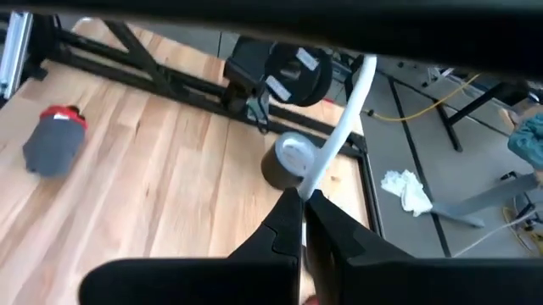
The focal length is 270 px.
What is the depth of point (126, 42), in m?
0.48
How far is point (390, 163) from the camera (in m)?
2.15
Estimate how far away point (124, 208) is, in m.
0.43
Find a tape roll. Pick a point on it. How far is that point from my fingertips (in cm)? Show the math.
Where the fingertips would meet: pixel (303, 200), depth ≈ 10.9 cm
Tape roll: pixel (283, 177), depth ≈ 54.4 cm
Forward = object depth - fingertip depth = 54.4 - 10.9 = 43.5 cm
Right of the fingertips ≈ 0.3 cm
Down from the fingertips ≈ 2.9 cm
Straight-line distance = √(forward² + right² + down²) = √(43.5² + 0.3² + 2.9²) = 43.6 cm
